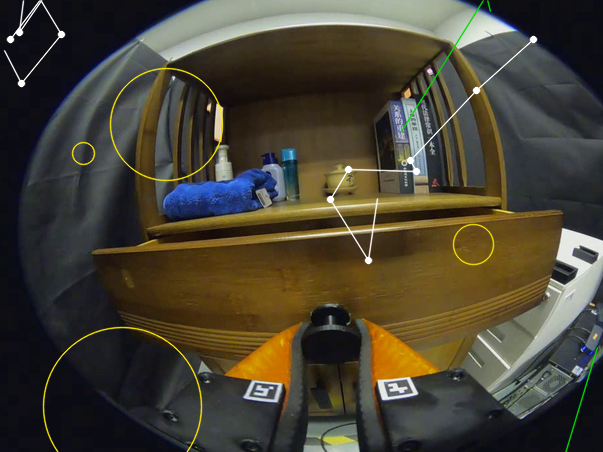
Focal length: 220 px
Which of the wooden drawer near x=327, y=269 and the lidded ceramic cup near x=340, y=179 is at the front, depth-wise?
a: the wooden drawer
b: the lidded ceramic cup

a: the wooden drawer

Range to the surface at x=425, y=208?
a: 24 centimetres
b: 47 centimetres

a: 24 centimetres

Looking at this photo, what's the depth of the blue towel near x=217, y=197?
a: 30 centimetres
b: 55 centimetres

a: 30 centimetres

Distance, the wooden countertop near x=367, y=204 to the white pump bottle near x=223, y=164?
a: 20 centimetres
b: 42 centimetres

b: 42 centimetres

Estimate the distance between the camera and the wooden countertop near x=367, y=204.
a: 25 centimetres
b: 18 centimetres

a: 25 centimetres

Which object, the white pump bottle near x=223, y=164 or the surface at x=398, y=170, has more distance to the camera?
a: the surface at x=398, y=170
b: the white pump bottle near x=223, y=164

b: the white pump bottle near x=223, y=164

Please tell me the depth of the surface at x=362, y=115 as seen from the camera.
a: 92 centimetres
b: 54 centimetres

b: 54 centimetres

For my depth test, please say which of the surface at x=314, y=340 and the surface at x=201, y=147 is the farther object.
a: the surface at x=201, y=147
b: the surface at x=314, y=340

a: the surface at x=201, y=147

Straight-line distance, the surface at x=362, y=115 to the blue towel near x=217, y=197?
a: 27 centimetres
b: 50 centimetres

b: 50 centimetres

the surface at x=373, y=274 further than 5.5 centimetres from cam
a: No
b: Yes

b: Yes

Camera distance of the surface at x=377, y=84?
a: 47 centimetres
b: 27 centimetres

a: 47 centimetres

